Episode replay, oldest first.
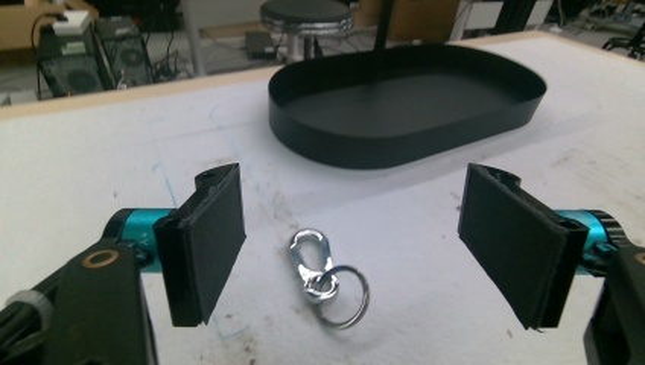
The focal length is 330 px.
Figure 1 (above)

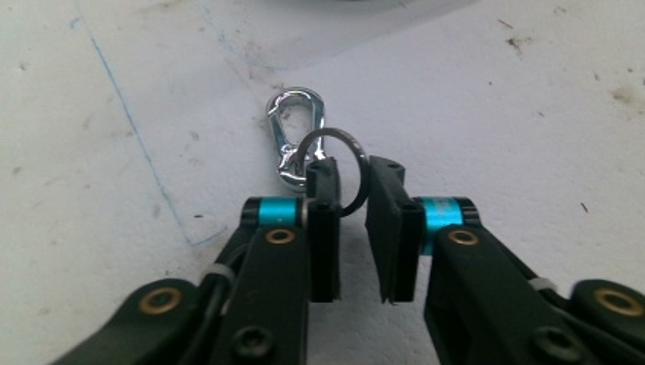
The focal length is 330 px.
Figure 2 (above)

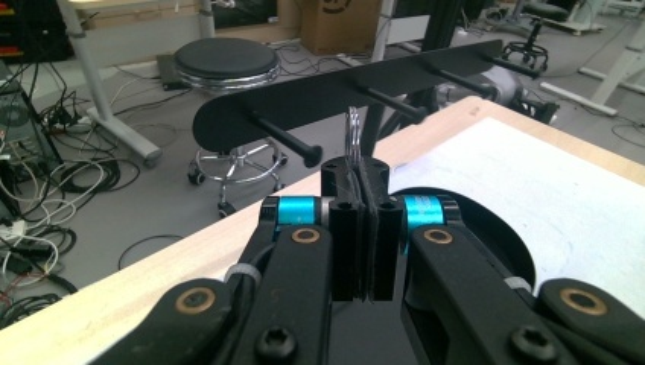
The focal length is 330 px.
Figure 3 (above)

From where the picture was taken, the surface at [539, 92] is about 250.7 centimeters away.
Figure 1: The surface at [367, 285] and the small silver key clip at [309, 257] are 3.6 centimeters apart.
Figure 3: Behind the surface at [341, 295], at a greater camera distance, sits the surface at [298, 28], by 257.6 centimeters.
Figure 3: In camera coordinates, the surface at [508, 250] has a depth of 32.3 centimeters.
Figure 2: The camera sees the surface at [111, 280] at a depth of 10.7 centimeters.
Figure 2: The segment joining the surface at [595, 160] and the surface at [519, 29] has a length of 7.8 centimeters.
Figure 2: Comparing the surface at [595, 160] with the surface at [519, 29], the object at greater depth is the surface at [519, 29].
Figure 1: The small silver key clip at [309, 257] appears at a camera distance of 19.0 centimeters.
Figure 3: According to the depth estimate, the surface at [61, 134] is 142.2 centimeters from the camera.
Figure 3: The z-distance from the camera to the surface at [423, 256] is 6.9 centimeters.
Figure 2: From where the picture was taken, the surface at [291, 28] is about 16.5 centimeters away.
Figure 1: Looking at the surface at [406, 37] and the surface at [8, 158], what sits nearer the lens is the surface at [8, 158].
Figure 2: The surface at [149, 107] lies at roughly 14.1 centimeters from the camera.
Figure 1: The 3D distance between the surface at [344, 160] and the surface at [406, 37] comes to 261.7 centimeters.
